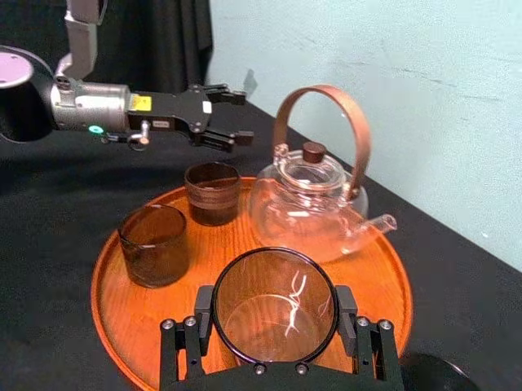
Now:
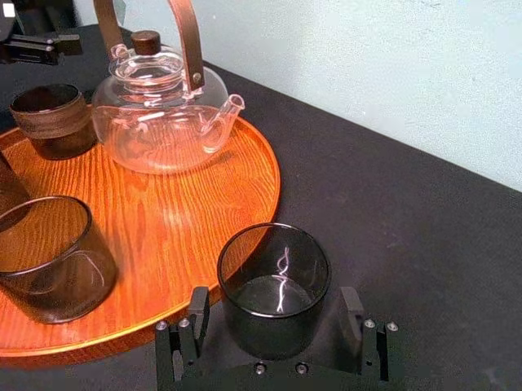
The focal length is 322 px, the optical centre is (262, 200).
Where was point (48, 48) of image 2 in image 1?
[231, 141]
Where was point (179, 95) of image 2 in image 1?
[332, 201]
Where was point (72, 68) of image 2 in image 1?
hidden
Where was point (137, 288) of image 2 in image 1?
hidden
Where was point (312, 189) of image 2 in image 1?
[437, 310]
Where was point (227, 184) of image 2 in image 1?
[355, 286]
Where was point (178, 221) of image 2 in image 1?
hidden
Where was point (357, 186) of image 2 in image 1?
[485, 318]
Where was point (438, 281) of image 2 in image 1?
out of view
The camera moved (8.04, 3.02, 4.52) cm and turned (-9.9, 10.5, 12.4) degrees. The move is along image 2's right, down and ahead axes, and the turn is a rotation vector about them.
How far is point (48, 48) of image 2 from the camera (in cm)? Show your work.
In image 1: (231, 141)
Lens distortion: small
Corrected for the turn = (231, 141) rotated by (9.9, -10.5, -12.4) degrees = (147, 93)
Disparity in x = 147 − 48 = 99 px
Pixels from centre = 147 − 262 = -115 px
Depth = (focal length × move right − pixels from centre × move ahead) ÷ disparity = (322 × 8.04 − (-115) × 4.52) ÷ 99 = (2588.88 − (-519.8)) ÷ 99 = 3108.68 ÷ 99 = 31.4 cm
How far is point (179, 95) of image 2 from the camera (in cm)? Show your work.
In image 1: (332, 201)
Lens distortion: small
Corrected for the turn = (332, 201) rotated by (9.9, -10.5, -12.4) degrees = (265, 137)
Disparity in x = 265 − 179 = 86 px
Pixels from centre = 265 − 262 = 3 px
Depth = (focal length × move right − pixels from centre × move ahead) ÷ disparity = (322 × 8.04 − 3 × 4.52) ÷ 86 = (2588.88 − 13.56) ÷ 86 = 2575.32 ÷ 86 = 29.9 cm
